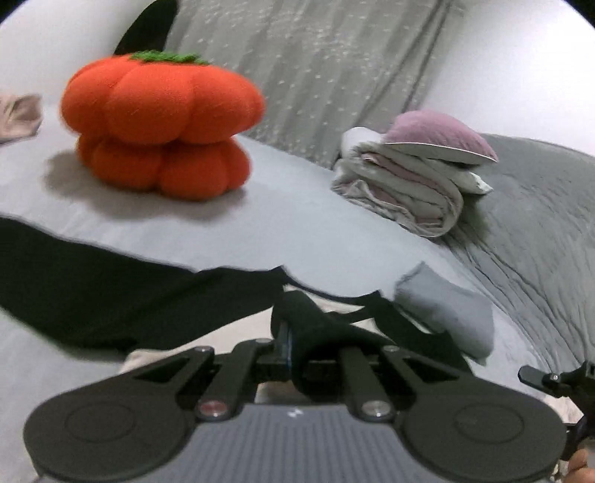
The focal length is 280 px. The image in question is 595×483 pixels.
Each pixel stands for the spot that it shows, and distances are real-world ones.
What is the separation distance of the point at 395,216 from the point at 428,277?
0.515 m

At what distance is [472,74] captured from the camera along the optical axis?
1299mm

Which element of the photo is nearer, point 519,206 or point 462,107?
point 519,206

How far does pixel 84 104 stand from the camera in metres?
0.234

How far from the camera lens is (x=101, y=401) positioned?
0.163ft

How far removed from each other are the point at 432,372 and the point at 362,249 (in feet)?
1.614

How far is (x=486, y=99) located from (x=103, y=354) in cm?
194.3

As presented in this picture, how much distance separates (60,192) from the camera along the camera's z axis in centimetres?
27.7

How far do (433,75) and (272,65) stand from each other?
4.317 feet

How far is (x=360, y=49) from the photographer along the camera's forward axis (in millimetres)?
1661

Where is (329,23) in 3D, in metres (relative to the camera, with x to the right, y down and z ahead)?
(0.263, -1.841, 1.547)

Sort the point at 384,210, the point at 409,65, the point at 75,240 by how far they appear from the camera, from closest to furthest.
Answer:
the point at 75,240, the point at 384,210, the point at 409,65

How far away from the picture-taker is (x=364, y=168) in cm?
85.8

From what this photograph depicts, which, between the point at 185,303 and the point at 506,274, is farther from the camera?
the point at 506,274

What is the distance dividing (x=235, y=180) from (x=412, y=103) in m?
2.102

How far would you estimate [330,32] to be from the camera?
158.7cm

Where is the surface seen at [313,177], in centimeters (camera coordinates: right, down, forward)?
(6.6, -31.7, 100.5)

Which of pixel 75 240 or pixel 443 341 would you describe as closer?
pixel 75 240

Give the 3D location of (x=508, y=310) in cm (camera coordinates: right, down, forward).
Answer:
(56.7, 12.6, 57.4)

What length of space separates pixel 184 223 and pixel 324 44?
210.1 cm

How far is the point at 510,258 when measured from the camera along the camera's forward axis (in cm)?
68.3

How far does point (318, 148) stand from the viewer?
81.36 inches

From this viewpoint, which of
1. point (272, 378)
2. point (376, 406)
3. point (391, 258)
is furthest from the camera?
point (391, 258)
